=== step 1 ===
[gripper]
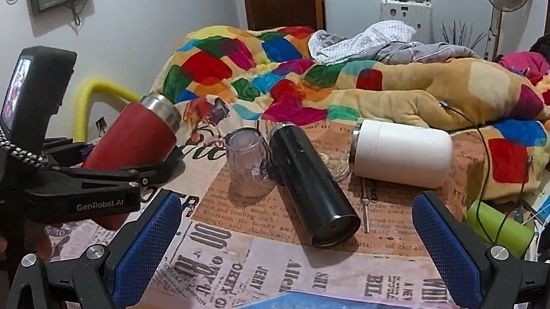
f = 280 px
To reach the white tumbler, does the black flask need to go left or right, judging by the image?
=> Right.
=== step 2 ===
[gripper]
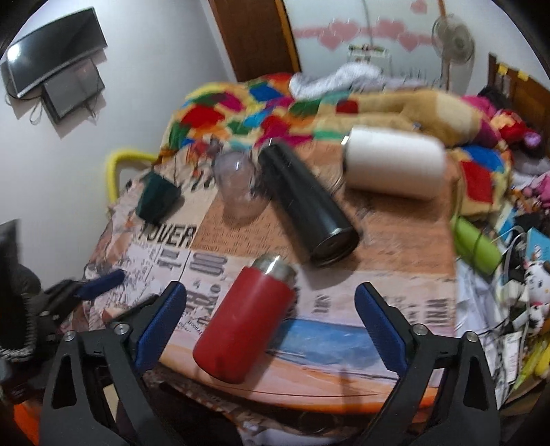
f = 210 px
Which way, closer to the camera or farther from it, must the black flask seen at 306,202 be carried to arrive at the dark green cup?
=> Farther.
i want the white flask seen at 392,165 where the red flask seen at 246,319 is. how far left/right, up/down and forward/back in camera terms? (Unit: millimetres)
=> Left 167 millimeters, then down 151 millimeters, then back 51 millimeters.
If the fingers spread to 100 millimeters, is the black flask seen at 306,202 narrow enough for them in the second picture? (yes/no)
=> Yes.
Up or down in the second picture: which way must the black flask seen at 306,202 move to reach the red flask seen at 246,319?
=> Down.
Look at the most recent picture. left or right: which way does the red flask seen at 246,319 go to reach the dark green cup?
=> Left.
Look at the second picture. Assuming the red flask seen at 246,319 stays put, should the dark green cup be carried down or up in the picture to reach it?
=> Down.
